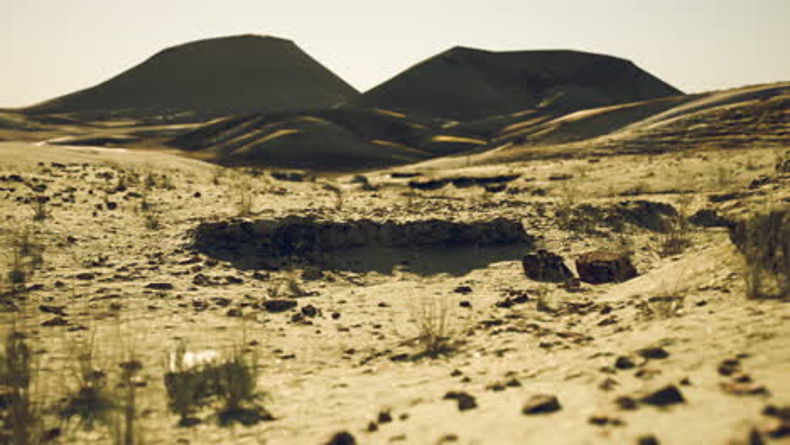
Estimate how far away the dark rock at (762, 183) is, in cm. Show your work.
Edges: (747, 186), (775, 177)
Actual span ≈ 40.2 cm
Span in the image = sqrt((775 - 747)^2 + (186 - 177)^2) = 29 px
Focal length ≈ 590 px
Depth = focal length * actual span / span in the image = 590 * 40.2 / 29 = 817.9 cm
